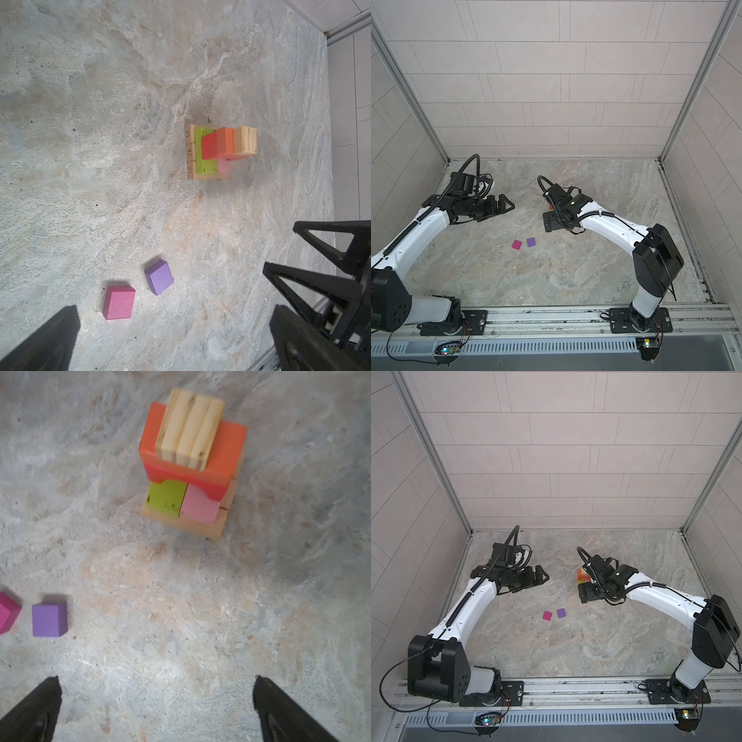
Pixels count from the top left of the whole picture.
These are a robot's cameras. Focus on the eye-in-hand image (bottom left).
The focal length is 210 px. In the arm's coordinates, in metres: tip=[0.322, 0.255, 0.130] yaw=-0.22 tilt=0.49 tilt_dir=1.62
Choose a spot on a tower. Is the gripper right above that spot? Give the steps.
Tower: at (190, 464)
Going straight down, the gripper lands at: (170, 625)
Gap right in the picture: about 0.017 m
Gap up in the picture: about 0.108 m
Picture right, in the arm's axes = (cos(yaw), sin(yaw)) = (cos(-0.22), sin(-0.22)) = (0.976, -0.218)
Picture up, in the arm's axes = (-sin(yaw), cos(yaw)) = (0.218, 0.976)
Move = gap right * picture right + gap up * picture up = 0.017 * (0.976, -0.218) + 0.108 * (0.218, 0.976) = (0.040, 0.102) m
New position = tip + move = (0.322, 0.255) + (0.040, 0.102) = (0.362, 0.357) m
Length of the move = sqrt(0.040^2 + 0.102^2) = 0.110 m
Lined up (within 0.02 m)? 0.110 >= 0.02, so no
